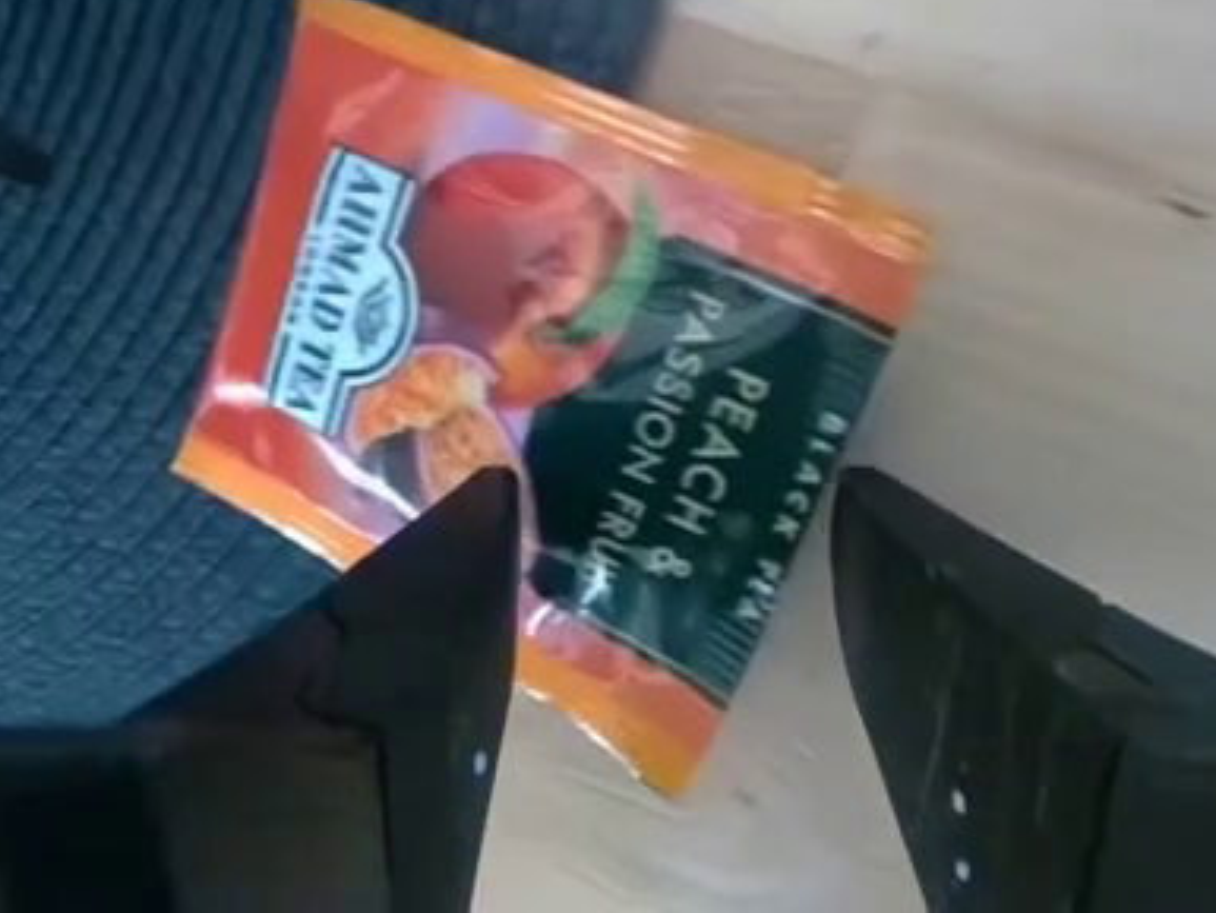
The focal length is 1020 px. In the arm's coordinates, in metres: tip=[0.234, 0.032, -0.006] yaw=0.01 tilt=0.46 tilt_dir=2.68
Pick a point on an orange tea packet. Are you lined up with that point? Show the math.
Orange tea packet: pixel (573, 295)
Spot straight below the gripper: (695, 517)
Error right in the image ≈ -0.011 m
Error up in the image ≈ 0.024 m
Image right, in the arm's axes = (cos(yaw), sin(yaw)) = (cos(0.01), sin(0.01)) = (1.000, 0.010)
Image up, in the arm's axes = (-sin(yaw), cos(yaw)) = (-0.010, 1.000)
Move = error right · image right + error up · image up = -0.011 · (1.000, 0.010) + 0.024 · (-0.010, 1.000) = (-0.011, 0.024) m
Target = tip + move = (0.234, 0.032) + (-0.011, 0.024) = (0.223, 0.056) m
Distance to move = √((-0.011)² + 0.024²) = 0.026 m
Lined up (within 0.02 m)? 0.026 ≥ 0.02, so no
